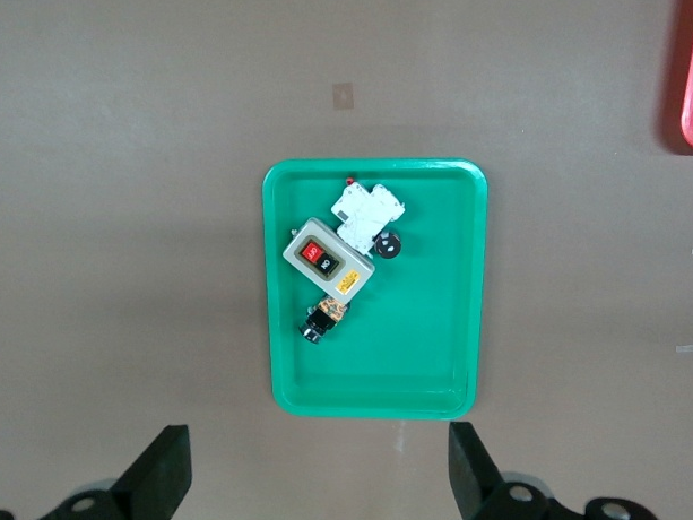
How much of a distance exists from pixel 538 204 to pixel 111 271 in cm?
55.8

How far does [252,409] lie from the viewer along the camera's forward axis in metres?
0.614

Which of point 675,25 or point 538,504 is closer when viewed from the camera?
point 538,504

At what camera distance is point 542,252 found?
0.539m

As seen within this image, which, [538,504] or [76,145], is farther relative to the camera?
[76,145]

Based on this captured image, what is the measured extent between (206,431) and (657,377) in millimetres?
618

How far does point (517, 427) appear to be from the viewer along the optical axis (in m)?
0.589

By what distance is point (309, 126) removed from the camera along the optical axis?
20.84 inches

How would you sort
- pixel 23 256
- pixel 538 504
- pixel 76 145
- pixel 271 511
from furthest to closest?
pixel 271 511 → pixel 23 256 → pixel 76 145 → pixel 538 504

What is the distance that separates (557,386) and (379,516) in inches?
12.52

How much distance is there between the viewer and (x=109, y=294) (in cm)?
59.5

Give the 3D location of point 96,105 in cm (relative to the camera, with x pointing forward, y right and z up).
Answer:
(54.4, -31.0, 19.2)

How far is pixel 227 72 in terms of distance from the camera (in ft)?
1.718

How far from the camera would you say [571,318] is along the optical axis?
553mm

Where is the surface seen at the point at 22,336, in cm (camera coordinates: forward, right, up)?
(61.8, -46.0, -10.8)

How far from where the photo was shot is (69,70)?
0.537 m

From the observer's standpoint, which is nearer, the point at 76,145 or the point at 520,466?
the point at 76,145

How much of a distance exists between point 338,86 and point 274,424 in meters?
0.458

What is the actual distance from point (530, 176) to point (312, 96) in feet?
0.909

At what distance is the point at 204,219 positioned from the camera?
0.563 m

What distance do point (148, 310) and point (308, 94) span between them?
0.354 meters

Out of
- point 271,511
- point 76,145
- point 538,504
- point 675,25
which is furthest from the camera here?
point 271,511

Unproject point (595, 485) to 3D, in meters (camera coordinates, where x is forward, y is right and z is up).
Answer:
(0.598, 0.346, -0.314)
